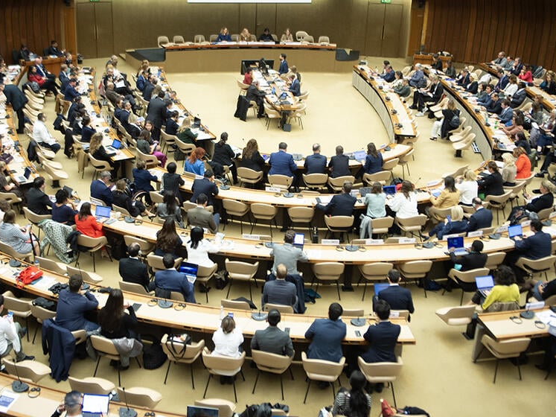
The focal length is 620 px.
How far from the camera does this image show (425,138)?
63.9ft

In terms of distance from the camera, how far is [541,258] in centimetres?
1061

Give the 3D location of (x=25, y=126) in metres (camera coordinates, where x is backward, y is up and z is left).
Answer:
(-16.01, 2.16, 6.63)

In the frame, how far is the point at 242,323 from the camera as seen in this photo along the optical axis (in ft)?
27.8

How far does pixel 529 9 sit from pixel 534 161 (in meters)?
12.4

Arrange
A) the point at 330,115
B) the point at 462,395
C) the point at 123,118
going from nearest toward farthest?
1. the point at 462,395
2. the point at 123,118
3. the point at 330,115

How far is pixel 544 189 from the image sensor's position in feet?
41.4

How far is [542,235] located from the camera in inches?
418

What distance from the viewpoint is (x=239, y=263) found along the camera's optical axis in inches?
391

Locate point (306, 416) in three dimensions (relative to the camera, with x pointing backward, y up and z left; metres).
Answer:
(-8.09, -2.70, -0.37)

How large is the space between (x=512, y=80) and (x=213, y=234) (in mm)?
14069

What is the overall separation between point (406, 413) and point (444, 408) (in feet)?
4.78

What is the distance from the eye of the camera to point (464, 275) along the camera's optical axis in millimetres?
10182

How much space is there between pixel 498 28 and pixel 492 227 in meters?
18.4

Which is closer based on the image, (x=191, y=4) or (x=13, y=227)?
(x=13, y=227)

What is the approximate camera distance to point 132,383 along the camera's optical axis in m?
8.46

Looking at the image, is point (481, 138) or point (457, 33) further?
point (457, 33)

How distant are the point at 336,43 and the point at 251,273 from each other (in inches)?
913

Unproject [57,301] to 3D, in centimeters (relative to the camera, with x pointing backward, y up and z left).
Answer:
(-852, -129, 307)

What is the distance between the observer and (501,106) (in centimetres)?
1916

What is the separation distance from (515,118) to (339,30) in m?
15.5

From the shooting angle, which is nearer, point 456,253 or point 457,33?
point 456,253

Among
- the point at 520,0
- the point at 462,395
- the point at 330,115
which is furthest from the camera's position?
the point at 520,0
